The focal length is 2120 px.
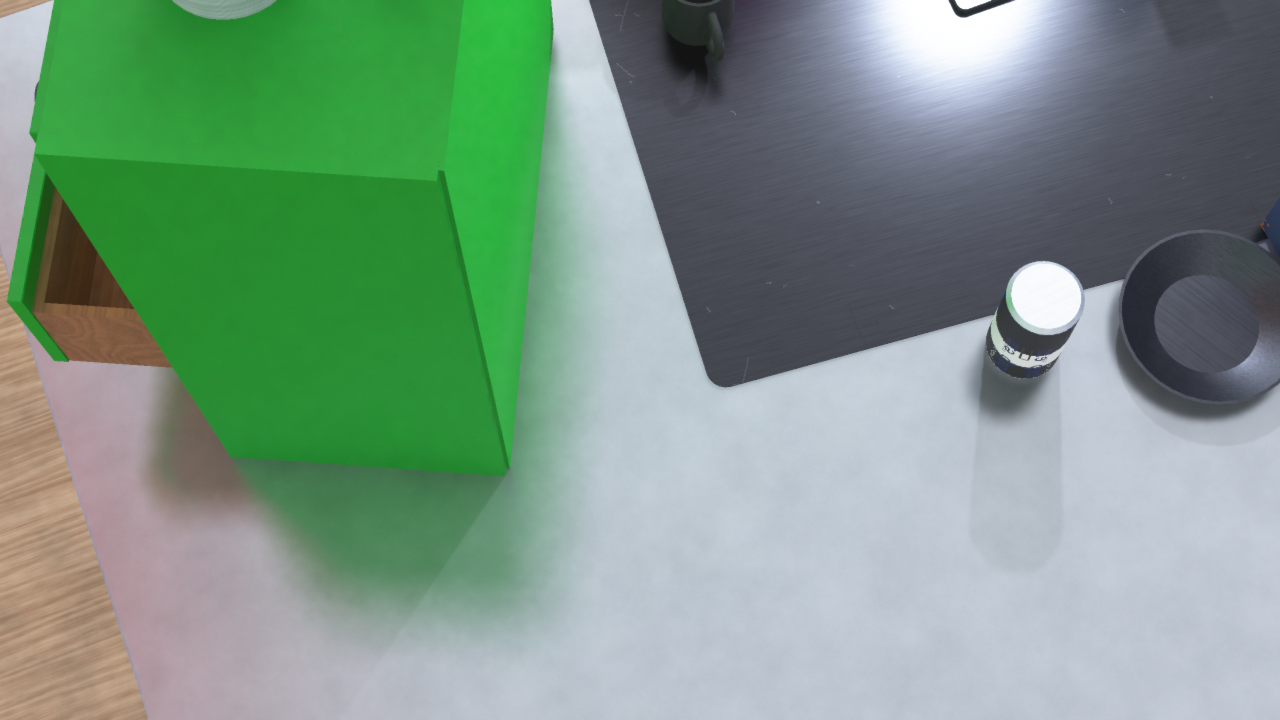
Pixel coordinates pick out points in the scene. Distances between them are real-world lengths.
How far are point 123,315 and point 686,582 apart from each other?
53.1 centimetres

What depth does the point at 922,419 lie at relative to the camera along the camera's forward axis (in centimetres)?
186.8

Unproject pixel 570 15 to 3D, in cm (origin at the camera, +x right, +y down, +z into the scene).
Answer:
(-6.6, -32.5, 200.2)

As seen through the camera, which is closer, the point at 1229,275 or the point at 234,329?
the point at 234,329

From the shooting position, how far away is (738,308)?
1901 millimetres

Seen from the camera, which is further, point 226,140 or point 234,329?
point 234,329

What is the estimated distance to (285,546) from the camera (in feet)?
6.015

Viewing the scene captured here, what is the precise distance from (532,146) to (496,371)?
0.883 feet

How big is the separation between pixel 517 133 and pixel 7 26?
23.32 inches

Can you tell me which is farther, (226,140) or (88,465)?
(88,465)

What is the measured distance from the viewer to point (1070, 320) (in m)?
1.768

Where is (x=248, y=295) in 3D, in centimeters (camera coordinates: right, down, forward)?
(-27.1, -4.5, 147.1)

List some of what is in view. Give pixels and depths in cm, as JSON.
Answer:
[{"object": "plate", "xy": [1205, 316], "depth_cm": 189.5}, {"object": "mug", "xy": [699, 22], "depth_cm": 194.6}]

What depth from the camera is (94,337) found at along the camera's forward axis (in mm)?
1654

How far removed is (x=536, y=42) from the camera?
182.4 centimetres

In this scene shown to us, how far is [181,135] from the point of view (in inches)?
50.08

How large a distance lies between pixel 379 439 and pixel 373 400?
0.349 feet

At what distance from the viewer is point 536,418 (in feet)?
6.137
